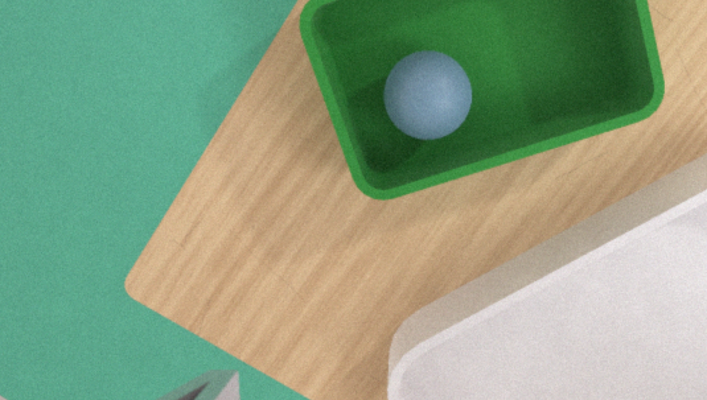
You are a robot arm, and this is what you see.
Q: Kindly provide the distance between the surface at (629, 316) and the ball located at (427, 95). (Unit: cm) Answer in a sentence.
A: They're about 18.3cm apart.
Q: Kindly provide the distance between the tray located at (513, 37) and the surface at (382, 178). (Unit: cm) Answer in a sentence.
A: They're about 9.8cm apart.
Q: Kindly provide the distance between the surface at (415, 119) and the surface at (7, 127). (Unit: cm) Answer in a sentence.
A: They're about 21.6cm apart.
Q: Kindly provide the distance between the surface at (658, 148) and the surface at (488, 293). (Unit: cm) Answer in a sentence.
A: They're about 12.1cm apart.
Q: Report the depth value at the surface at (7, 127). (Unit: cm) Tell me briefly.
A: Maybe 39.8cm.
